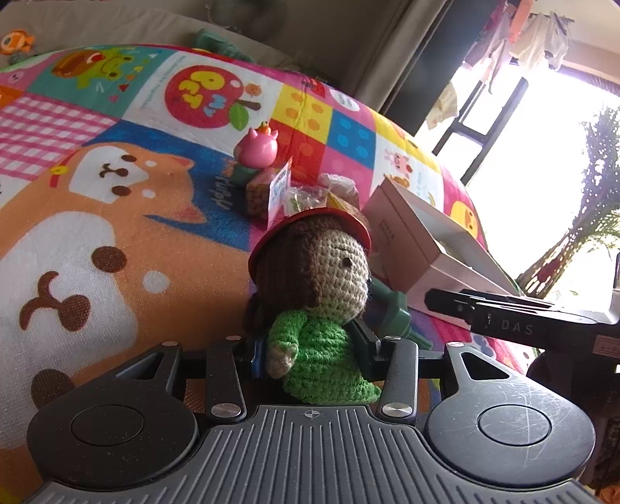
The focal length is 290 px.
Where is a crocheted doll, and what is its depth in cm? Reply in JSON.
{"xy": [309, 270], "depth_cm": 13.1}
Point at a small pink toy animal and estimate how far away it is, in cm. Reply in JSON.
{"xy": [257, 149], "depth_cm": 27.0}
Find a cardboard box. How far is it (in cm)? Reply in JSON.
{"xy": [407, 228], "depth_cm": 30.7}
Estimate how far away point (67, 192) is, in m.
0.158
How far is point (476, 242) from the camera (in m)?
0.432
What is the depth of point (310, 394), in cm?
11.0
